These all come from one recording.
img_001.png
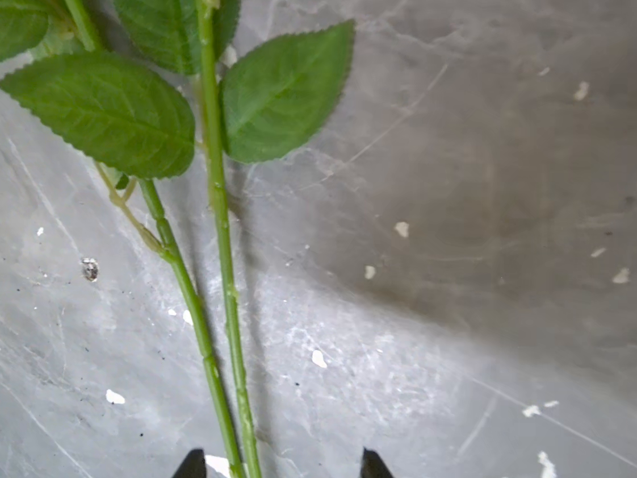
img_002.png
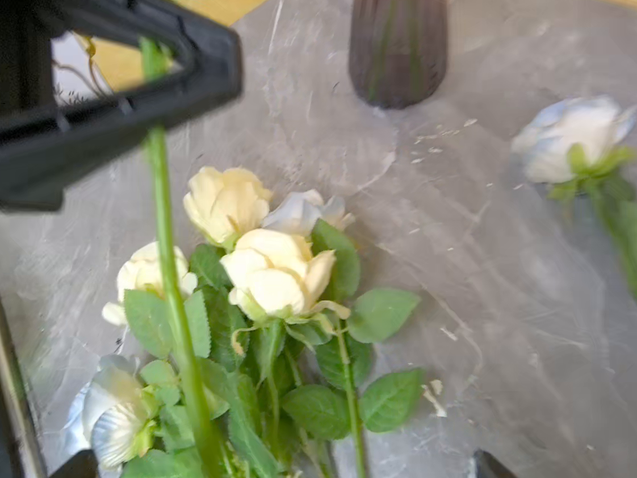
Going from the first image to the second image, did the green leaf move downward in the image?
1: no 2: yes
2
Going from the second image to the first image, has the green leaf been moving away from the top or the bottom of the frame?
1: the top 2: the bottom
2
